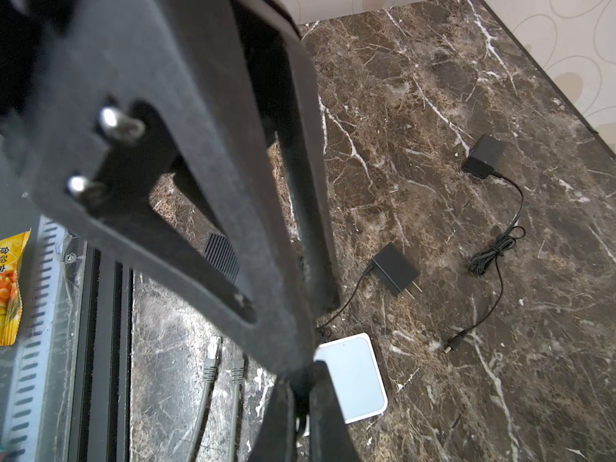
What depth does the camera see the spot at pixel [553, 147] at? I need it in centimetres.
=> About 40.1 centimetres.
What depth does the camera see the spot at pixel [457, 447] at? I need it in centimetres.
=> About 26.4 centimetres.
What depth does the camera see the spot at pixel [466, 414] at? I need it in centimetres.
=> About 27.4 centimetres.
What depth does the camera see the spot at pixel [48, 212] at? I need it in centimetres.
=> About 6.4 centimetres.
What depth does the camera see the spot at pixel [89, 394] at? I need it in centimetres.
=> About 28.5 centimetres.
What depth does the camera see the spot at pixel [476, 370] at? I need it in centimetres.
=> About 29.0 centimetres.
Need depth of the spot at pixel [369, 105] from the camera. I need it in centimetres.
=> The camera is 43.6 centimetres from the spot at pixel [369, 105].
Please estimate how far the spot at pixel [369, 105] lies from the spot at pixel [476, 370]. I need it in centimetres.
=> Approximately 38.1 centimetres.
